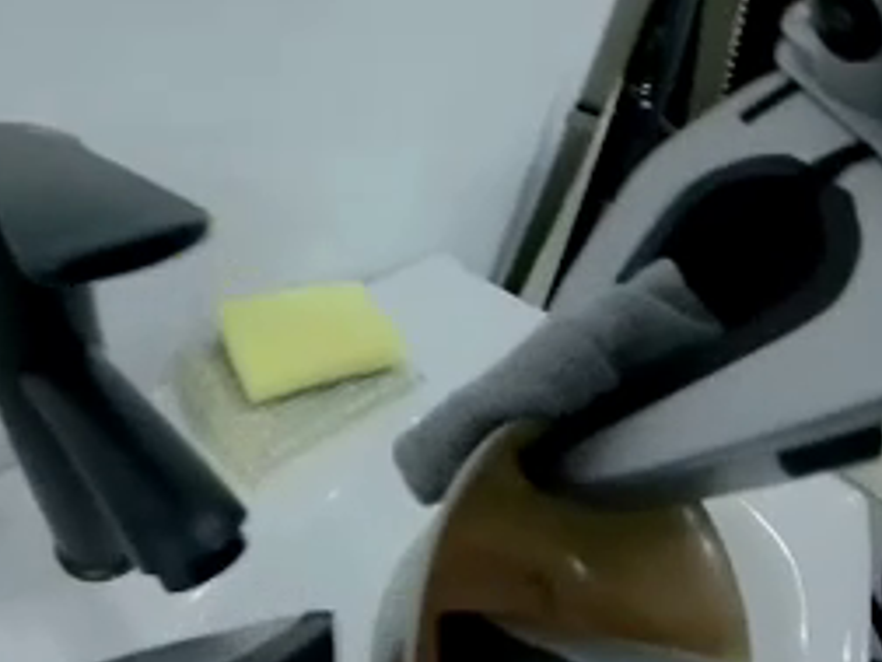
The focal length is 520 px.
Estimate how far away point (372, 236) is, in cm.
39.7
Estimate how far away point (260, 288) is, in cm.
33.7
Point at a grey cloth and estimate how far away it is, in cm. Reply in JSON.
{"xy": [645, 316], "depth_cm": 10.4}
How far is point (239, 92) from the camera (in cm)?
25.4
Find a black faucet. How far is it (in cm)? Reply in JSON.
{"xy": [36, 218], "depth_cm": 7.2}
